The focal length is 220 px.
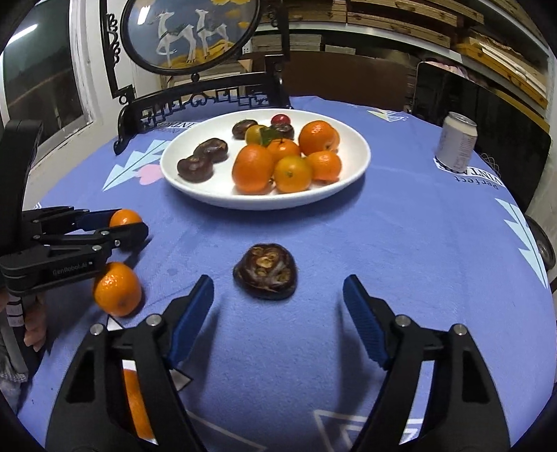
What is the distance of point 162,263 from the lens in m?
0.163

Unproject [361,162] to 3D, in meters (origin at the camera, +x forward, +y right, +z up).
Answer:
(0.211, 0.089, 0.067)

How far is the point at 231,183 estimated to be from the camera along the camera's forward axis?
0.227m

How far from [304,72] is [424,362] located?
1.197 m

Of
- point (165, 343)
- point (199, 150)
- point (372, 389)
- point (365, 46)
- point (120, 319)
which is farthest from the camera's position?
point (365, 46)

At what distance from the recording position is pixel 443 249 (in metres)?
0.158

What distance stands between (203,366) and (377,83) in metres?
1.161

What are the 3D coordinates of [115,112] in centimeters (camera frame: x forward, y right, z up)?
(90.8, -101.4, 69.5)

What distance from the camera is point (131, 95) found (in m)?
0.330

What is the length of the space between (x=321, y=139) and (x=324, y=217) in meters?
0.088

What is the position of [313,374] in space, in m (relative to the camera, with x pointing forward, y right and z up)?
(0.105, 0.021, -0.088)

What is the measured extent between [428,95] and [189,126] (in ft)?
3.191

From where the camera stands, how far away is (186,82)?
1.074 meters

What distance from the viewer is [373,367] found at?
0.337 feet

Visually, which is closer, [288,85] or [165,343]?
[165,343]

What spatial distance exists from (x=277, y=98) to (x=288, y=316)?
0.424 meters

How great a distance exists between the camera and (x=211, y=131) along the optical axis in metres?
0.305

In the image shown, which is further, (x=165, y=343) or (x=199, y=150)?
(x=199, y=150)

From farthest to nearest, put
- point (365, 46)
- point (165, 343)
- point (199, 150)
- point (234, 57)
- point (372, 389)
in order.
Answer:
point (234, 57) > point (365, 46) > point (199, 150) > point (372, 389) > point (165, 343)

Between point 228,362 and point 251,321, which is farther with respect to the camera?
point 251,321

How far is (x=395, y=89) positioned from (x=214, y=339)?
3.766ft

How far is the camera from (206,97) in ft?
1.254

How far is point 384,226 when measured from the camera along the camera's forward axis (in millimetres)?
185
